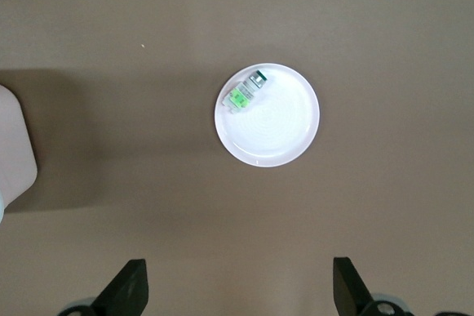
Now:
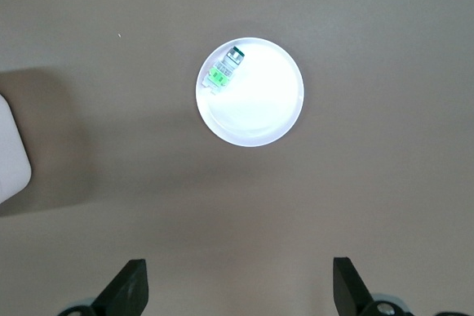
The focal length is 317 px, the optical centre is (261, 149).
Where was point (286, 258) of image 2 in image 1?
[282, 271]
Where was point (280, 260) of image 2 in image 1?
[276, 272]
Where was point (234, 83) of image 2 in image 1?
[254, 105]
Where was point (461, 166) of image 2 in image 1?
[451, 199]
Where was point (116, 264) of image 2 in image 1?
[115, 267]
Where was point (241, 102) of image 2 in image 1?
[258, 123]
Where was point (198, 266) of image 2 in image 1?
[197, 274]
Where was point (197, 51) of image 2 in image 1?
[220, 69]
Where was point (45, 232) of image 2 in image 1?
[45, 231]
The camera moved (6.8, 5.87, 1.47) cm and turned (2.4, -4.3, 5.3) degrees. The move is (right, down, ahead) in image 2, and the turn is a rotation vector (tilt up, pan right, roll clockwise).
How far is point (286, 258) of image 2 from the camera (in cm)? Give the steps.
Match in image 1: (282, 271)
Lens distortion: small
Without the rotation = (282, 271) rotated by (-2.4, 4.3, -5.3) degrees = (319, 284)
Parallax in x = 319 - 286 = 33 px
Pixels from centre = 319 - 261 = 58 px
Depth = (focal length · move right - pixels from centre · move ahead) / parallax = (317 · 6.8 - 58 · 1.47) / 33 = (2155.6 - 85.26) / 33 = 2070.34 / 33 = 62.7 cm
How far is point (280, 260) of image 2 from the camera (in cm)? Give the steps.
Match in image 1: (276, 272)
Lens distortion: small
Without the rotation = (276, 272) rotated by (-2.4, 4.3, -5.3) degrees = (313, 285)
Parallax in x = 313 - 280 = 33 px
Pixels from centre = 313 - 261 = 52 px
Depth = (focal length · move right - pixels from centre · move ahead) / parallax = (317 · 6.8 - 52 · 1.47) / 33 = (2155.6 - 76.44) / 33 = 2079.16 / 33 = 63.0 cm
